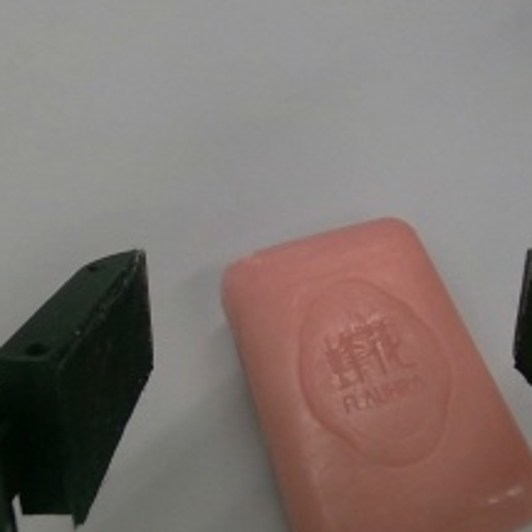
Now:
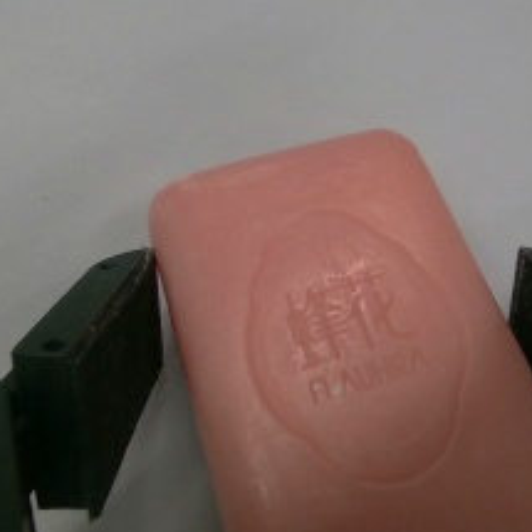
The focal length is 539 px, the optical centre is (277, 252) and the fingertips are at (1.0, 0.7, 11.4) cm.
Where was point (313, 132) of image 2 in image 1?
[337, 214]
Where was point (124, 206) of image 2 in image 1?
[197, 271]
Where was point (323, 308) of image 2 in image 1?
[351, 347]
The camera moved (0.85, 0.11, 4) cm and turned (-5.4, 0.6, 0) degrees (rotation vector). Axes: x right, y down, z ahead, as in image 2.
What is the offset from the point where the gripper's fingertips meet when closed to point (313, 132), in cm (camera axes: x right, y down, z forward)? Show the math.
Match in image 1: (337, 214)
Lens distortion: small
Corrected for the turn = (337, 214) rotated by (5.4, -0.6, 0) degrees = (332, 163)
Parallax in y = 163 − 132 = 31 px
Pixels from centre = 163 − 252 = -89 px
Depth = (focal length × move down − pixels from centre × move ahead) / parallax = (539 × 0.11 − (-89) × 4) / 31 = (59.29 − (-356)) / 31 = 415.29 / 31 = 13.4 cm
Right of the camera = (x − centre x) × depth / focal length = (313 − 277) × 13.4 / 539 = 0.9 cm
Down from the camera = (y − centre y) × depth / focal length = (132 − 252) × 13.4 / 539 = -3.0 cm
Offset = (right, down, depth) − fingertips = (0.9, -3.0, 13.4) − (1.0, 0.7, 11.4) = (-0.1, -3.7, 2.0) cm
Between the fingers? no
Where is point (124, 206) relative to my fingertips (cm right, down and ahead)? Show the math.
Match in image 1: (197, 271)
Lens distortion: small
Corrected for the turn = (197, 271) rotated by (5.4, -0.6, 0) degrees = (191, 220)
Parallax in x = 191 − 124 = 67 px
Pixels from centre = 191 − 277 = -86 px
Depth = (focal length × move right − pixels from centre × move ahead) / parallax = (539 × 0.85 − (-86) × 4) / 67 = (458.15 − (-344)) / 67 = 802.15 / 67 = 12.0 cm
Right of the camera = (x − centre x) × depth / focal length = (124 − 277) × 12.0 / 539 = -3.4 cm
Down from the camera = (y − centre y) × depth / focal length = (206 − 252) × 12.0 / 539 = -1.0 cm
Offset = (right, down, depth) − fingertips = (-3.4, -1.0, 12.0) − (1.0, 0.7, 11.4) = (-4.4, -1.7, 0.6) cm
Between the fingers? maybe
